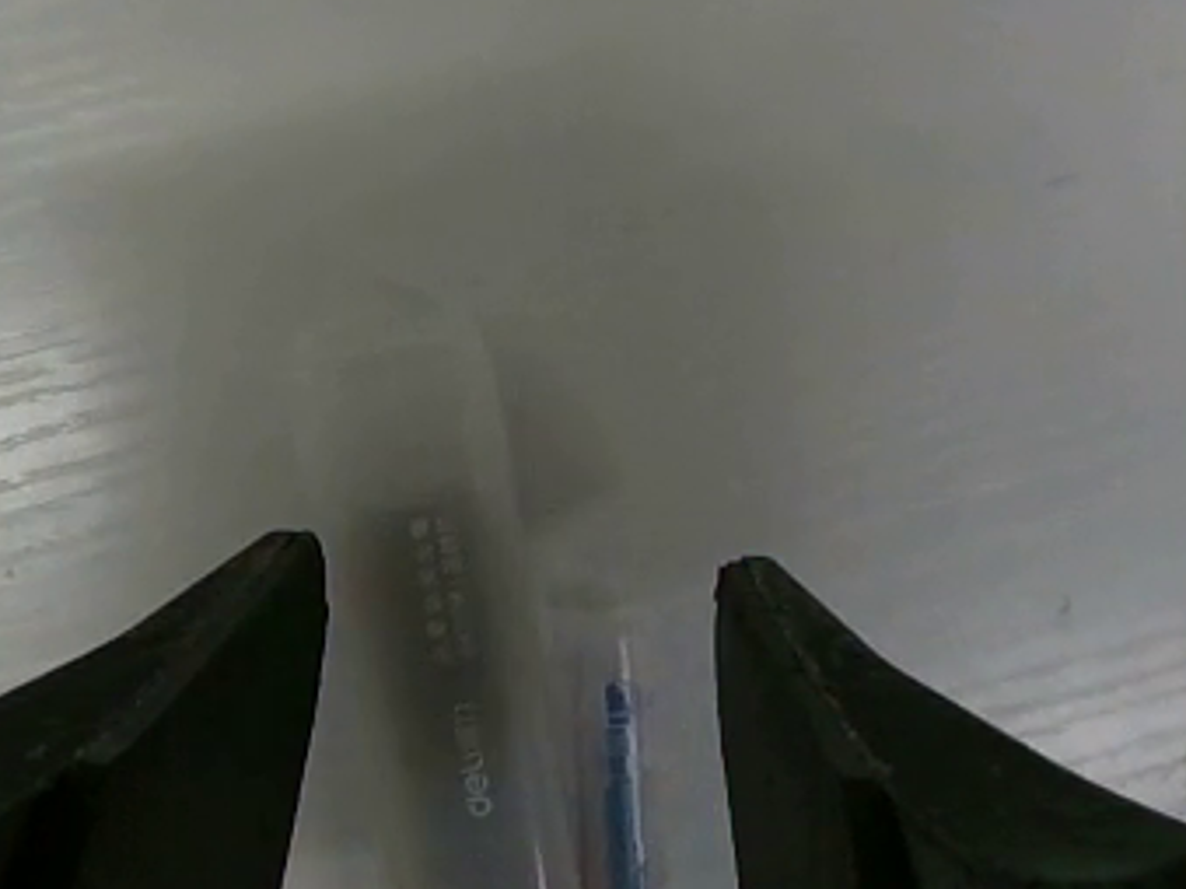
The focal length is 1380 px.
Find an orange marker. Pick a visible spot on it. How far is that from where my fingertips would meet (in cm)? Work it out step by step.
Where the fingertips would meet: pixel (510, 572), depth ≈ 14.9 cm
Orange marker: pixel (439, 649), depth ≈ 15.8 cm
Ahead = object depth - fingertip depth = 15.8 - 14.9 = 0.9 cm
Right of the fingertips ≈ -0.9 cm
Down from the fingertips ≈ 1.0 cm
Distance = √(ahead² + right² + down²) = √(0.9² + (-0.9)² + 1.0²) = 1.6 cm
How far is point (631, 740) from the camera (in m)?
0.175
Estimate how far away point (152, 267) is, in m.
0.158
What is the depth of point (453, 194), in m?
0.162
